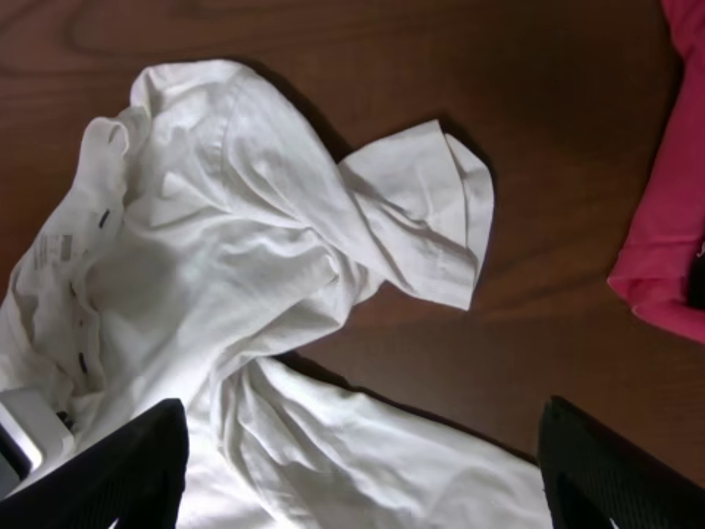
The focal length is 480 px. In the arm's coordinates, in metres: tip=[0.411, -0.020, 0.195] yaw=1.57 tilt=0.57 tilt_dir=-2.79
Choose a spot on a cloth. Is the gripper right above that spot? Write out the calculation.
Cloth: at (219, 241)
Where the gripper would land: (433, 353)
Gap right in the picture ≈ -0.145 m
Gap up in the picture ≈ 0.073 m
Picture right, in the arm's axes = (cos(yaw), sin(yaw)) = (cos(1.57), sin(1.57)) = (0.001, 1.000)
Picture up, in the arm's axes = (-sin(yaw), cos(yaw)) = (-1.000, 0.001)
Move = gap right × picture right + gap up × picture up = -0.145 × (0.001, 1.000) + 0.073 × (-1.000, 0.001) = (-0.073, -0.145) m
Goal = tip + move = (0.411, -0.020) + (-0.073, -0.145) = (0.338, -0.165) m
Distance to move = √((-0.073)² + (-0.145)²) = 0.162 m
Lined up (within 0.02 m)? 0.162 ≥ 0.02, so no
